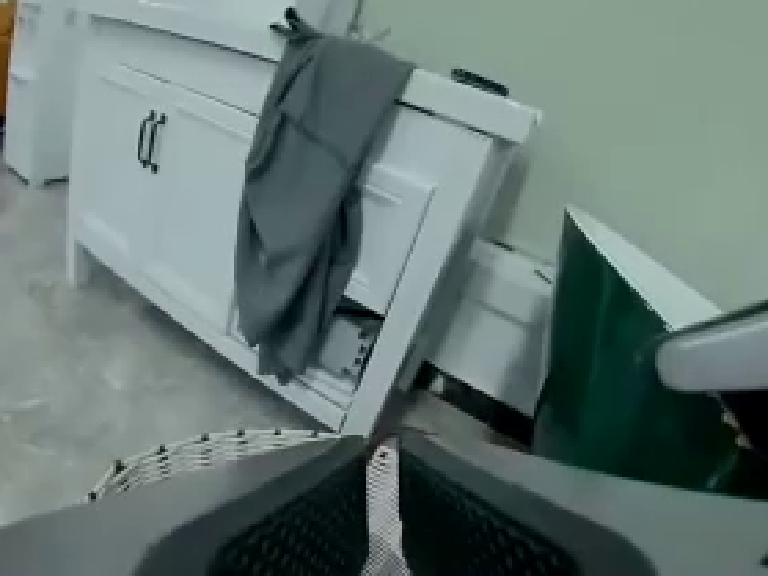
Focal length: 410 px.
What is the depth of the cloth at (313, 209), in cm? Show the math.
Actual span ≈ 17.7 cm
Edges: (246, 189), (360, 223)
Apparent span = √((360 − 246)² + (223 − 189)²) = 119 px
Depth = focal length × actual span ÷ apparent span = 410 × 17.7 ÷ 119 = 61.0 cm
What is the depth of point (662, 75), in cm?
91.2
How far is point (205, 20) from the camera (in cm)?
65.1
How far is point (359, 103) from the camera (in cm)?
54.9
